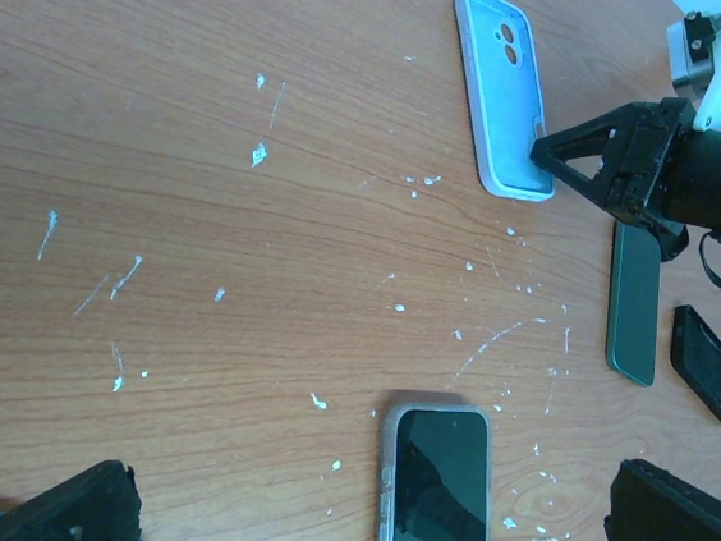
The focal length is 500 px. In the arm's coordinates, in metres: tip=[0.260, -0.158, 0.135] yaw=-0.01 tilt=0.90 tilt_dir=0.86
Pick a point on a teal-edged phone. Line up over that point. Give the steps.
Teal-edged phone: pixel (634, 267)
Spot straight below the gripper: (163, 452)
Offset right in the picture ≈ 0.395 m
Offset up in the picture ≈ 0.144 m
Picture right, in the arm's axes = (cos(yaw), sin(yaw)) = (cos(-0.01), sin(-0.01)) = (1.000, -0.010)
Picture up, in the arm's axes = (-sin(yaw), cos(yaw)) = (0.010, 1.000)
Move = offset right × picture right + offset up × picture up = 0.395 × (1.000, -0.010) + 0.144 × (0.010, 1.000) = (0.396, 0.140) m
New position = tip + move = (0.260, -0.158) + (0.396, 0.140) = (0.656, -0.018) m
Length of the move = √(0.396² + 0.140²) = 0.420 m
Lined up before moving (within 0.02 m)? 0.420 ≥ 0.02, so no
